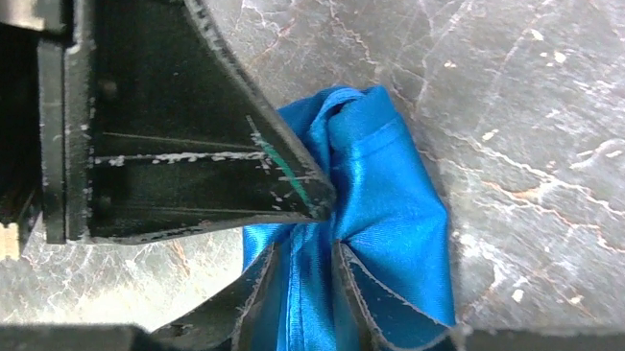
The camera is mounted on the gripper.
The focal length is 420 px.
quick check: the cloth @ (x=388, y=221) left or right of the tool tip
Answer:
right
